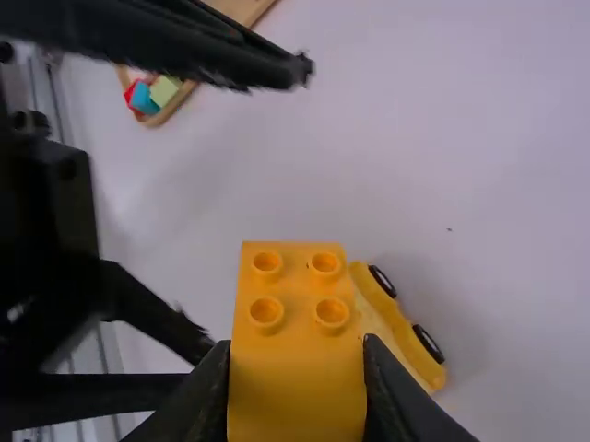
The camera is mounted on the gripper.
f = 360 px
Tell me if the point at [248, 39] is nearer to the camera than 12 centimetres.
Yes
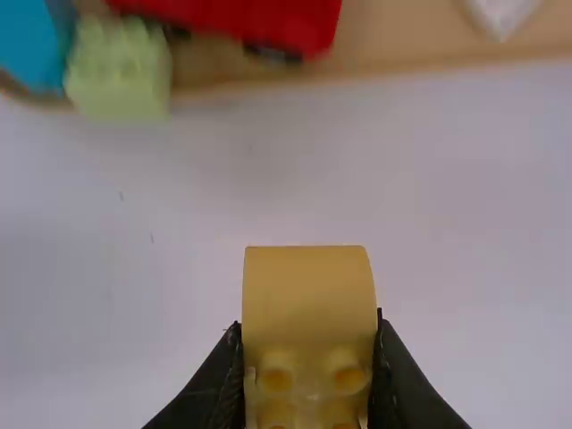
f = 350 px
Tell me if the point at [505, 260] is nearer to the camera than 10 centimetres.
No
